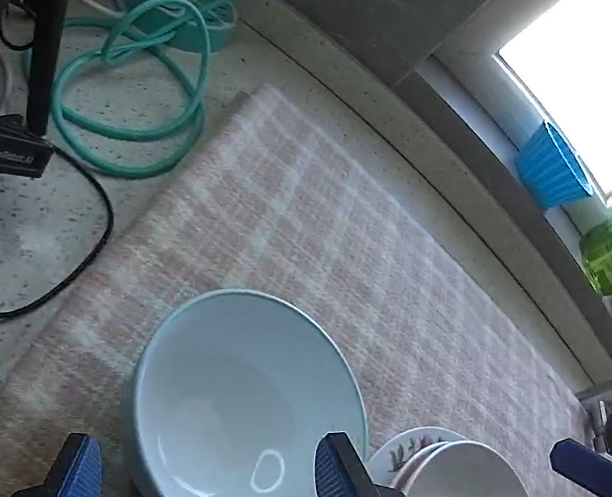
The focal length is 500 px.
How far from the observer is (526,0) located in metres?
0.54

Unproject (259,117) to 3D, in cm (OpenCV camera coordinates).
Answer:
(-3.3, -10.0, 37.1)

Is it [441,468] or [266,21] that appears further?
[266,21]

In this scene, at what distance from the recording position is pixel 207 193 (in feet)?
0.98

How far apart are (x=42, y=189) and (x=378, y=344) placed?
24.2 centimetres

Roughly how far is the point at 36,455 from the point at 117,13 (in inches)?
13.33

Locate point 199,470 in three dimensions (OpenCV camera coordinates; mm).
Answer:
(-46, 99, 204)

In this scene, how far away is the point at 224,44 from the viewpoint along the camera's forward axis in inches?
18.18

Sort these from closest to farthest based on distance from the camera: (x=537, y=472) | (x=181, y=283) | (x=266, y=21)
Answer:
(x=181, y=283), (x=537, y=472), (x=266, y=21)

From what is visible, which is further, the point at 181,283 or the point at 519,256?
the point at 519,256

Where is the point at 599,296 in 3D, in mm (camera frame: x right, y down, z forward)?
(437, 53, 642)

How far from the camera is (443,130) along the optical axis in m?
0.57

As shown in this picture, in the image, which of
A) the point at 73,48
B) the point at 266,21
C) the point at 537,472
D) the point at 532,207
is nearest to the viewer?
the point at 73,48

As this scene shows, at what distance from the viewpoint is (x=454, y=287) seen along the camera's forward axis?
45.4cm

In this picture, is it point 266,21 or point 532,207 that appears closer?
point 266,21

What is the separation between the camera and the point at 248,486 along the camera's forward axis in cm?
21.0

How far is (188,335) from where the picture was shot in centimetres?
19.6

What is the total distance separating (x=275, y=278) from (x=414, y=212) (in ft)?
0.92

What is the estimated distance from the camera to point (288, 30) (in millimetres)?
522

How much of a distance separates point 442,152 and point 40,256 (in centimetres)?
46.3

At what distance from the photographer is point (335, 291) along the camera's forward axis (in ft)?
1.10

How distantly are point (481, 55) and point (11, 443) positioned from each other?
0.66 m

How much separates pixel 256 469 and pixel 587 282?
600mm
